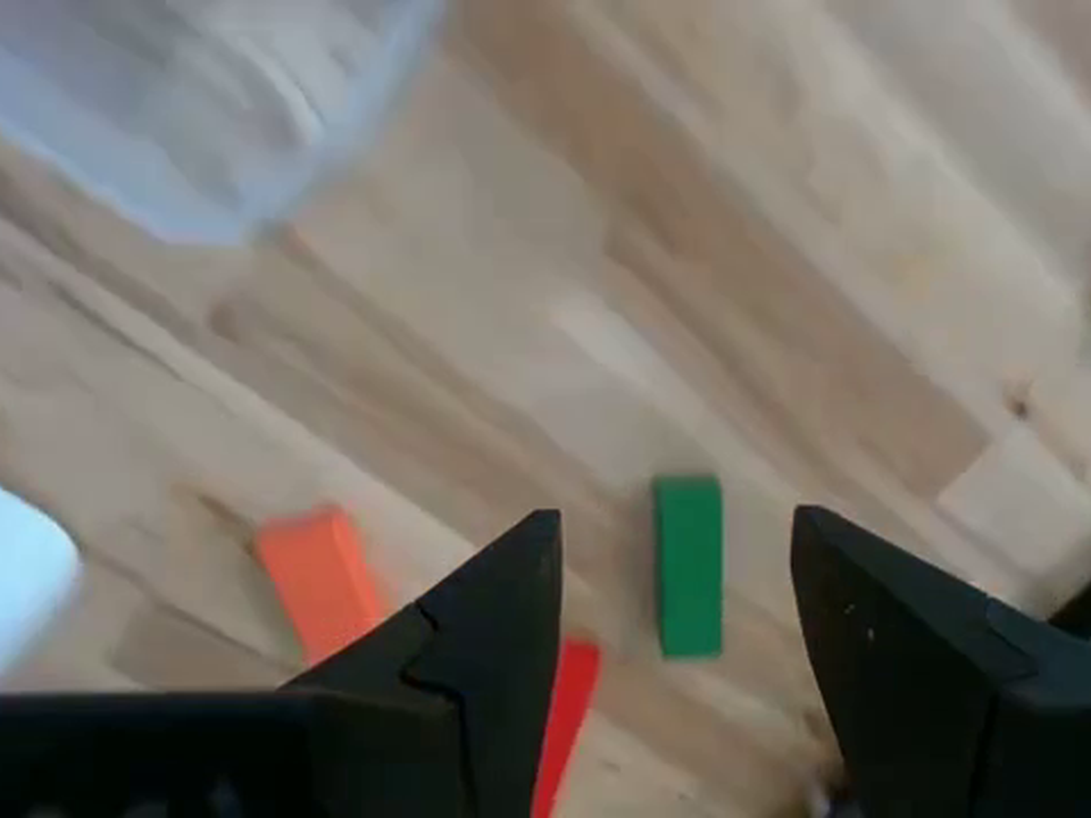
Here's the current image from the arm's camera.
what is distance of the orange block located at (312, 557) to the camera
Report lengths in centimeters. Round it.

27 centimeters

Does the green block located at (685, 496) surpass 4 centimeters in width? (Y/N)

N

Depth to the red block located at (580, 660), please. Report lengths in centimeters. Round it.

30 centimeters

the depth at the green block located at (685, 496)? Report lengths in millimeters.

281 millimeters

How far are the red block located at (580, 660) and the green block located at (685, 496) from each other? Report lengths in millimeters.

84 millimeters

